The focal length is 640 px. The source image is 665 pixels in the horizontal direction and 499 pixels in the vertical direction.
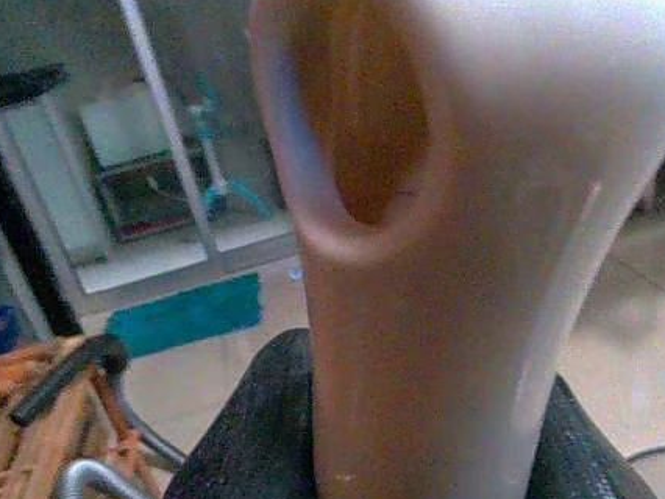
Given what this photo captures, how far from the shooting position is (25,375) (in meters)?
0.866

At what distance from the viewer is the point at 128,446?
98.4 cm

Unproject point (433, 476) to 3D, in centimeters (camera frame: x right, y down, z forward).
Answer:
(0.8, 1.9, 5.2)

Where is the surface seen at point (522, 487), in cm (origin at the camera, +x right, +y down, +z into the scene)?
(1.7, 2.2, 5.6)

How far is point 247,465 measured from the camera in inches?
2.35

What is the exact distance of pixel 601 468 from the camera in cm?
6.0

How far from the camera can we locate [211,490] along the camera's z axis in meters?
0.059

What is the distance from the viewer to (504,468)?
5.3cm

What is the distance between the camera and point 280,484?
5.8 centimetres

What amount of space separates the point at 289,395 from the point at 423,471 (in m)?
0.020

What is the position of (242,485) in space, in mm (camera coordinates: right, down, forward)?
(-8, 22, 58)

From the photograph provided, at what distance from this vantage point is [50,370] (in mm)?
839

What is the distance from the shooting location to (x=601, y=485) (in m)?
0.058
